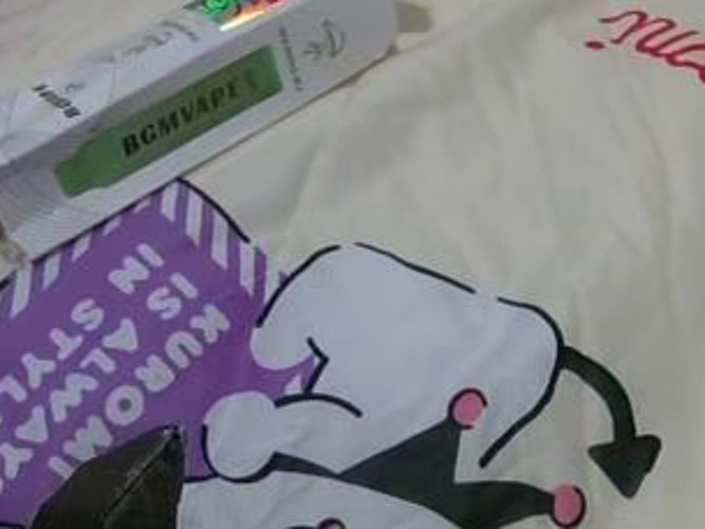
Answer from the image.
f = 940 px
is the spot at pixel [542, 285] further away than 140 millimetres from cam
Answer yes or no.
Yes.

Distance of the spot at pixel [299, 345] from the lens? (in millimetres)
271 millimetres.

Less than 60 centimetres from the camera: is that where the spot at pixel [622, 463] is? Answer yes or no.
Yes.

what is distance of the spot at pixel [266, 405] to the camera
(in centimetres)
It's 26.4 centimetres away.

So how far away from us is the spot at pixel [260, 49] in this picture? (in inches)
Roughly 11.8 inches from the viewpoint.

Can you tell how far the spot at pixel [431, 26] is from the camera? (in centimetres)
It's about 34.2 centimetres away.

